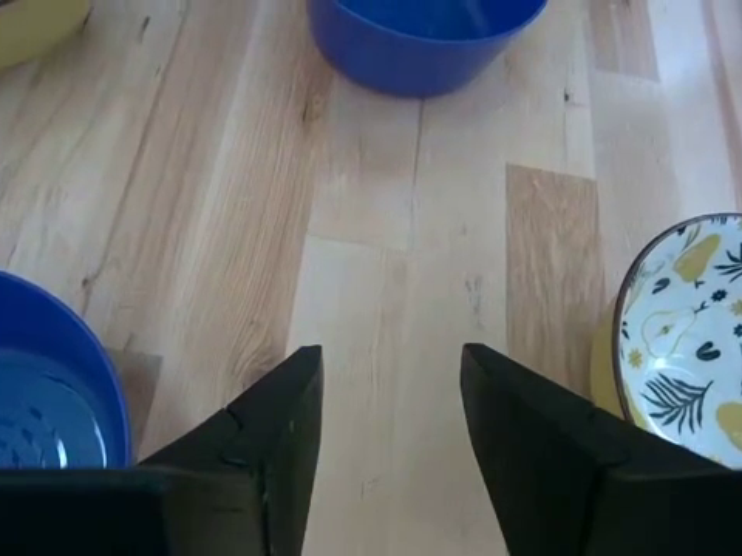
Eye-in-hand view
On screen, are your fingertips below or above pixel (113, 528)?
In the picture, the fingertips are above pixel (113, 528).
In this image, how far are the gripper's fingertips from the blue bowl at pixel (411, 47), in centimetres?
I'd put it at 15.3 centimetres.
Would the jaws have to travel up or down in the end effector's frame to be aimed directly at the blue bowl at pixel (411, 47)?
It's up.
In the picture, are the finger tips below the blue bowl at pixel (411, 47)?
Yes.
